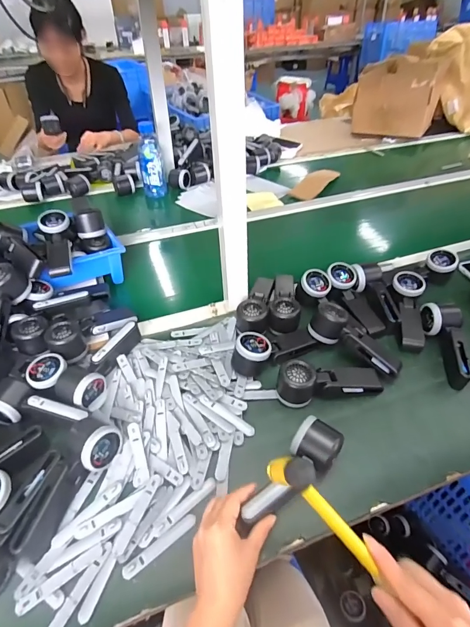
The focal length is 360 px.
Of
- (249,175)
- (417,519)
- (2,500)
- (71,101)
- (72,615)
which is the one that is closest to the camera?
(72,615)

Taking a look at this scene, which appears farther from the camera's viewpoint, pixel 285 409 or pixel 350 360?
pixel 350 360

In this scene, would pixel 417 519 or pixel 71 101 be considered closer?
pixel 417 519

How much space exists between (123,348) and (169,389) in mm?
122

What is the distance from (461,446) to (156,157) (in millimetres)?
1018

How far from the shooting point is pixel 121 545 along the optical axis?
42.1cm

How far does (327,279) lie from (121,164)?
0.862 m

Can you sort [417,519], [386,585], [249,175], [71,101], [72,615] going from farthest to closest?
[71,101]
[249,175]
[417,519]
[72,615]
[386,585]

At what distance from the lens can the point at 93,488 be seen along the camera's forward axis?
0.475 meters

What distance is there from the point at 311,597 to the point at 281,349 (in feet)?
1.373

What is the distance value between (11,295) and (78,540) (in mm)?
414

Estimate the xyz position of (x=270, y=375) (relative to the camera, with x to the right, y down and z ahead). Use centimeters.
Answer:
(5.9, 10.2, 59.6)

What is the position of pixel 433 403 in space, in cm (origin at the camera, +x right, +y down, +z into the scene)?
(31.4, 14.3, 56.8)

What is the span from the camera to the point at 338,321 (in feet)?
2.009

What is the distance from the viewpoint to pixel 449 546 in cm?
94.8

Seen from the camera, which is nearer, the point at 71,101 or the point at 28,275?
the point at 28,275

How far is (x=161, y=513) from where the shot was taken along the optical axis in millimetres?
445

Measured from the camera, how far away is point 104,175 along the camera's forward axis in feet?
3.885

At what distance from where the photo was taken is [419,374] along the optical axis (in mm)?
599

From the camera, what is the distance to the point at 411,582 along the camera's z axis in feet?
1.003

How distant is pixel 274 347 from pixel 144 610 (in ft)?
1.257

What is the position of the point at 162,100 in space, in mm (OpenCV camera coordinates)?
(-212, -623, 1052)

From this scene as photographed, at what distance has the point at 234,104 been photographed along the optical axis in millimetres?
471
